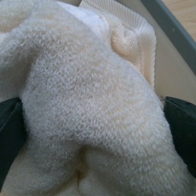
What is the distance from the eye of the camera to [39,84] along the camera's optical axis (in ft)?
0.252

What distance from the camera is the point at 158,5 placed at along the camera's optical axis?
0.488ft

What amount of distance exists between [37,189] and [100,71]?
6.6 cm

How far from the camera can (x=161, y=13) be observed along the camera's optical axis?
148 millimetres

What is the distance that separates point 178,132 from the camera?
0.086m

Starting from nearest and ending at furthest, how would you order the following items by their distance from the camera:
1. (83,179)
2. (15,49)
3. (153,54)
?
(15,49) → (83,179) → (153,54)

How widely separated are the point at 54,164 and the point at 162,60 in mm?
117

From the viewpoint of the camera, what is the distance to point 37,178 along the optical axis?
0.088 metres

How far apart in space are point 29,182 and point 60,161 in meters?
0.021

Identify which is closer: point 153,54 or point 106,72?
point 106,72

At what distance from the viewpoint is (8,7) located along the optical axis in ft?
0.339

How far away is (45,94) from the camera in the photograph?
7.7 centimetres

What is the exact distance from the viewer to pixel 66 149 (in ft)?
0.261

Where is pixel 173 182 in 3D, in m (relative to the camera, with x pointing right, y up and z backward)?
(0.029, -0.034, -0.077)

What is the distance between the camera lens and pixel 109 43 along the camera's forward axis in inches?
6.27

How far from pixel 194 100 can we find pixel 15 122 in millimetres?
117

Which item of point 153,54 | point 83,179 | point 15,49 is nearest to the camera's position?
point 15,49

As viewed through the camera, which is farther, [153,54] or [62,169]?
[153,54]

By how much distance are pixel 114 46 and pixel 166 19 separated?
0.143 feet

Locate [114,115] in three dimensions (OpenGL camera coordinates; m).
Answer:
(0.006, -0.007, -0.074)

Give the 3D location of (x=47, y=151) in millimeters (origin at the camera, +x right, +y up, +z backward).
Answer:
(-23, -24, -82)

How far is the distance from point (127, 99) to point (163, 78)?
0.091m

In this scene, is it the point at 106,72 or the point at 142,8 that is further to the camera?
the point at 142,8
